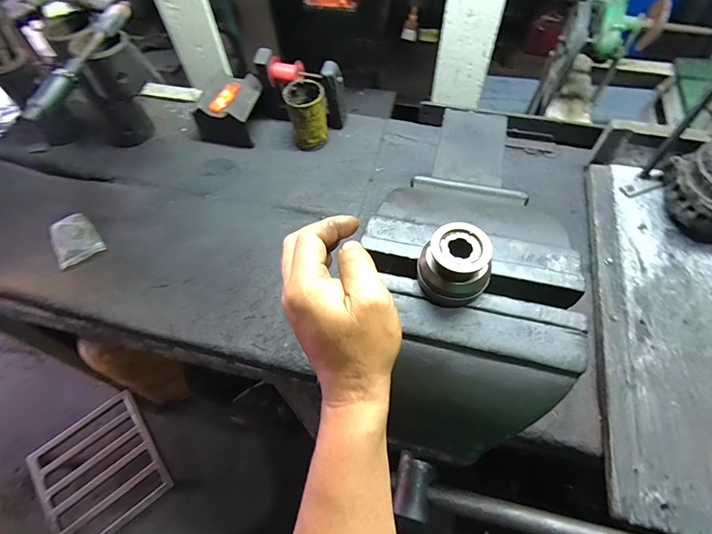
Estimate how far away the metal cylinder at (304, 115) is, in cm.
77.3
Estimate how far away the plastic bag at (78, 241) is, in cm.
71.2
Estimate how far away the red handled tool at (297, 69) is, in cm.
74.8
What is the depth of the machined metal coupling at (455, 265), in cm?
31.0
